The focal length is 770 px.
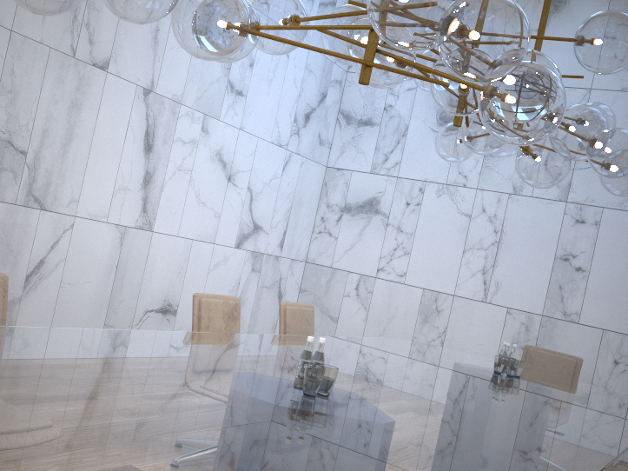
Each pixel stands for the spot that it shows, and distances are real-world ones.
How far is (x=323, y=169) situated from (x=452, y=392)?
243 inches

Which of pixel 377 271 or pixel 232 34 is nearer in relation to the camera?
pixel 232 34

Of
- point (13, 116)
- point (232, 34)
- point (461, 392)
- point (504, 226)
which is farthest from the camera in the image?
point (504, 226)

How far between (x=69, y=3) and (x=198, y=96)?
5230 millimetres

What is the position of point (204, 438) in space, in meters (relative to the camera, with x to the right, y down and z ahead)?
(-0.29, 0.53, 2.01)

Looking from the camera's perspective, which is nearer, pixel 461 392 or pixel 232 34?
pixel 232 34

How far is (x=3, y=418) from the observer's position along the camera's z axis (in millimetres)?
1781

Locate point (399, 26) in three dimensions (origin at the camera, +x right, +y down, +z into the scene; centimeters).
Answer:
(24, -59, 218)

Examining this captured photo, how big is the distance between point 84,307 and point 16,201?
1242 mm

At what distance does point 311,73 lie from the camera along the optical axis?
921 centimetres

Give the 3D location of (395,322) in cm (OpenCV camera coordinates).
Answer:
(97, 104, 920)

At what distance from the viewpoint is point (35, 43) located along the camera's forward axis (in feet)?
18.9

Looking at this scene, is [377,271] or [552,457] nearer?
[552,457]

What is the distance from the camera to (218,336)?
4055mm

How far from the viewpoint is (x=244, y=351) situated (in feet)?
12.3

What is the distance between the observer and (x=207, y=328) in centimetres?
459

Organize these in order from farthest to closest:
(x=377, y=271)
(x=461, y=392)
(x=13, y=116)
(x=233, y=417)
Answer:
(x=377, y=271) → (x=13, y=116) → (x=461, y=392) → (x=233, y=417)

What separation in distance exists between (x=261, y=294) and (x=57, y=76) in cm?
393

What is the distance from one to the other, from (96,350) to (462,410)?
1.61 meters

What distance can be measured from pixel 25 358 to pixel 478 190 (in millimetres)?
7104

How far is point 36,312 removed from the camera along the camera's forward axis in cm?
623

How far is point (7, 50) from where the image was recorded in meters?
5.57

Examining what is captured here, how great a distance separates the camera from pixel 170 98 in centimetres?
717
